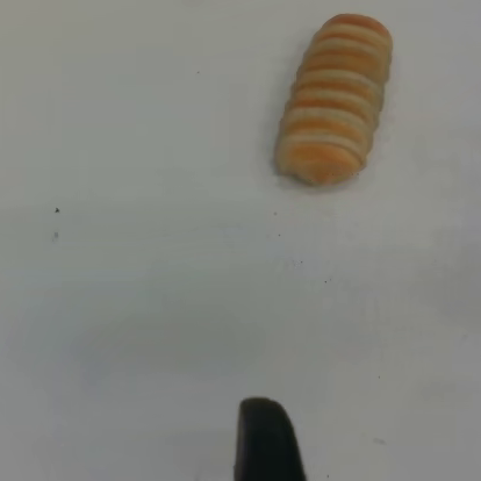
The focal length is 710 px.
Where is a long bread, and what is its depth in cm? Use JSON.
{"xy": [334, 98], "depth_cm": 49.9}
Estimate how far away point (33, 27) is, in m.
0.601
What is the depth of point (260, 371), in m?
0.451
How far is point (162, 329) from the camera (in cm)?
46.8
